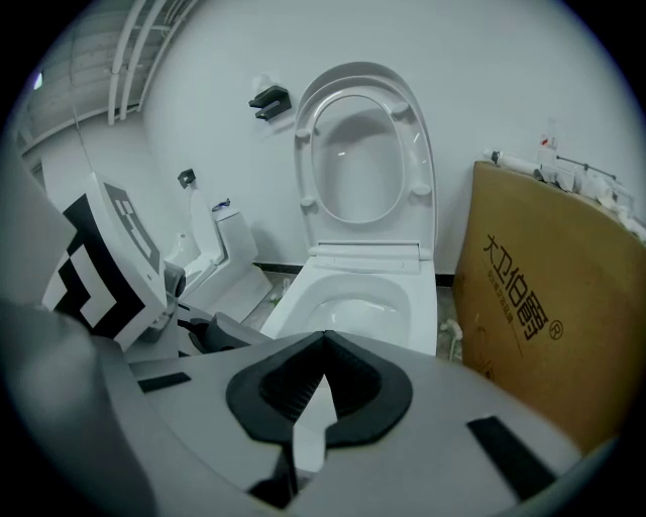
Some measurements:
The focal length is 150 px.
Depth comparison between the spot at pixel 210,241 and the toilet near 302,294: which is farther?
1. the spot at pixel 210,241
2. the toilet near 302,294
1. the spot at pixel 210,241
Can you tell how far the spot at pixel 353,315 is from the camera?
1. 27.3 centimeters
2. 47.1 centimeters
2. 47.1 centimeters
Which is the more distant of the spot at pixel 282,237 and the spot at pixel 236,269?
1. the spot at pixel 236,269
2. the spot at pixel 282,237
2. the spot at pixel 282,237
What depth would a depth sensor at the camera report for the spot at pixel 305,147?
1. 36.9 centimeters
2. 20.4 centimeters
1. 36.9 centimeters
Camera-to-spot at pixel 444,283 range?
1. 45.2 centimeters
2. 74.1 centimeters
2. 74.1 centimeters
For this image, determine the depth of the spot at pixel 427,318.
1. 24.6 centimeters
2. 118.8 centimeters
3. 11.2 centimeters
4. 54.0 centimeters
1. 24.6 centimeters
